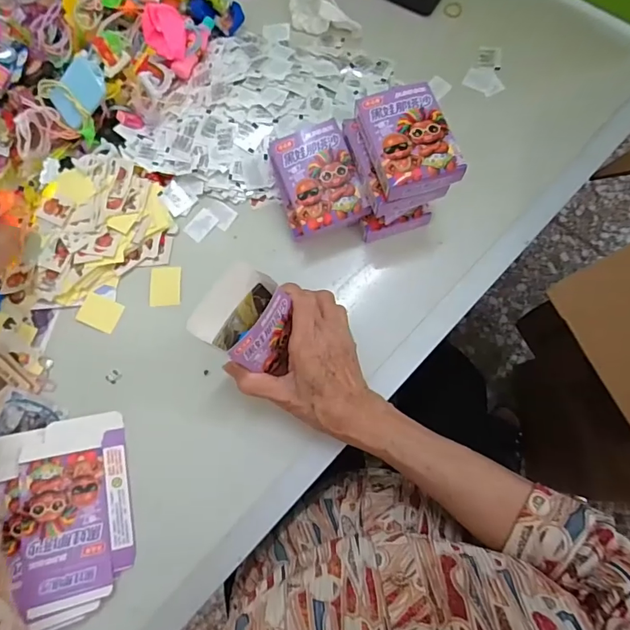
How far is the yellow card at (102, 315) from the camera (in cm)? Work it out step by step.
Edges: (81, 305), (118, 322)
Real size ≈ 4.0 cm
Apparent size = √((118 − 81)² + (322 − 305)²) = 41 px
Focal length ≈ 450 px
Distance = focal length × real size ÷ apparent size = 450 × 4.0 ÷ 41 = 43.9 cm
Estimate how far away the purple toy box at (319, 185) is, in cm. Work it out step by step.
Edges: (301, 129), (334, 227)
Real size ≈ 9.9 cm
Apparent size = √((334 − 301)² + (227 − 129)²) = 103 px
Distance = focal length × real size ÷ apparent size = 450 × 9.9 ÷ 103 = 43.3 cm
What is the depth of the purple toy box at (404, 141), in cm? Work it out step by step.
Edges: (389, 88), (430, 191)
Real size ≈ 9.3 cm
Apparent size = √((430 − 389)² + (191 − 88)²) = 111 px
Distance = focal length × real size ÷ apparent size = 450 × 9.3 ÷ 111 = 37.7 cm
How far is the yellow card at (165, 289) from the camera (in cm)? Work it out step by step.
Edges: (166, 266), (166, 306)
Real size ≈ 4.0 cm
Apparent size = 306 − 266 = 40 px
Distance = focal length × real size ÷ apparent size = 450 × 4.0 ÷ 40 = 45.0 cm
